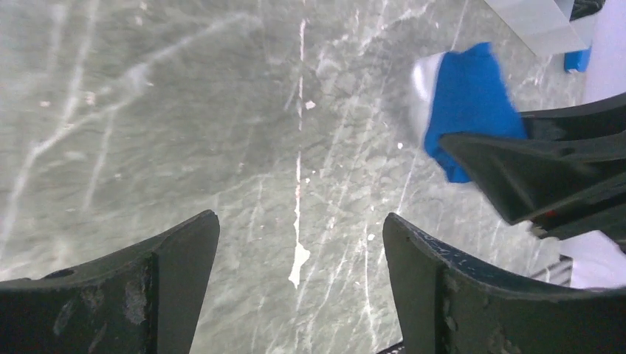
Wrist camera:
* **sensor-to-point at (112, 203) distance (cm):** 19
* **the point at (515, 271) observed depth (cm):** 51
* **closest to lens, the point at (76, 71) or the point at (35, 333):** point at (35, 333)
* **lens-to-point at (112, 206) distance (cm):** 19
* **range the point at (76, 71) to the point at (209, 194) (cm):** 10
